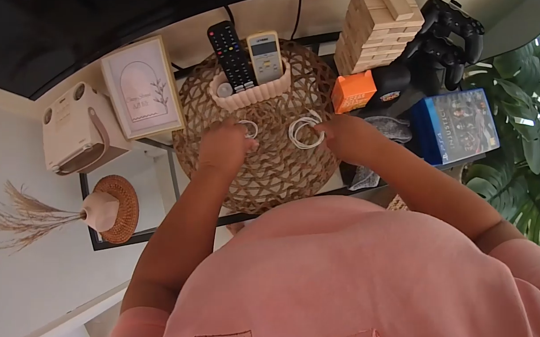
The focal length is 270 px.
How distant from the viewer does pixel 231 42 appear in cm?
43.1

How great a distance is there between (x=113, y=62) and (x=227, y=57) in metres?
0.250

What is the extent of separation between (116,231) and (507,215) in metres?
1.038

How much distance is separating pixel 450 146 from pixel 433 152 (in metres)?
0.036

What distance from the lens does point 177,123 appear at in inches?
21.55

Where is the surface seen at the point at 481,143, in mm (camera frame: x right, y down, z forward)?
(427, -55, 432)

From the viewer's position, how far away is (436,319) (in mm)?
131

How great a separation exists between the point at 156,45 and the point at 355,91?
0.386 metres

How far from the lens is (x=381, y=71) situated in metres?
0.441

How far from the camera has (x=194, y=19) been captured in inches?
18.38

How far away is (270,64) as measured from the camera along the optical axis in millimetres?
487

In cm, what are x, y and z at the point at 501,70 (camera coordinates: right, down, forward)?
(61.8, -28.0, 50.6)

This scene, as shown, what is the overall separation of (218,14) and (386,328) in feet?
1.760

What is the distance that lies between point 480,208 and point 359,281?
239mm

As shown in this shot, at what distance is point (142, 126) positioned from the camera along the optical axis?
1.815 feet

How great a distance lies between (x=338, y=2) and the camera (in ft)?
1.495

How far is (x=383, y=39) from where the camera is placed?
1.076 feet

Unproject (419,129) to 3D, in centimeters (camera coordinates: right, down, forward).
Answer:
(30.5, -8.4, 50.1)
